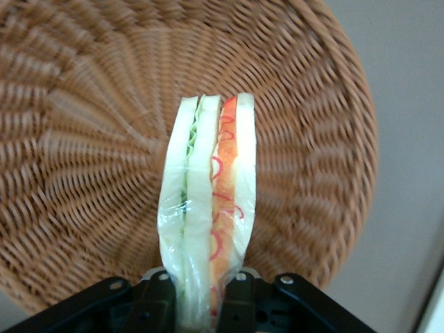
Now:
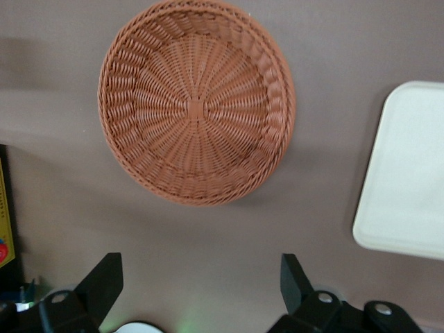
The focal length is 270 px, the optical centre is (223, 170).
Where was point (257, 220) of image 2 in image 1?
out of view
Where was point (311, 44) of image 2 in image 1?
[382, 99]
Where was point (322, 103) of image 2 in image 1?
[380, 194]
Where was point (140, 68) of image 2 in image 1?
[77, 52]
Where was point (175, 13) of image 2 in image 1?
out of view
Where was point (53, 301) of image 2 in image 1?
on the gripper
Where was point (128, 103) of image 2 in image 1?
[31, 111]
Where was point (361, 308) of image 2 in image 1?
on the gripper
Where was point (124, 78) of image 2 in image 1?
[34, 60]
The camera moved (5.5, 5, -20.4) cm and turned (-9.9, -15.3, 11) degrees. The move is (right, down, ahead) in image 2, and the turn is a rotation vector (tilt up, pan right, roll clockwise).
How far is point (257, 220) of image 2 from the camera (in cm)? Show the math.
Match in image 1: out of view, so can't triangulate
Depth by eye ≈ 47.9 cm
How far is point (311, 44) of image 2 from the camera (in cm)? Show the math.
Match in image 1: (382, 99)
Lens distortion: small
Corrected for the turn = (382, 99) rotated by (9.9, 15.3, -11) degrees = (492, -27)
Parallax in x = 492 - 311 = 181 px
Pixels from centre = 492 - 223 = 269 px
Depth = (focal length * move right - pixels from centre * move ahead) / parallax = (270 * 5.5 - 269 * (-20.4)) / 181 = (1485 - (-5487.6)) / 181 = 6972.6 / 181 = 38.5 cm
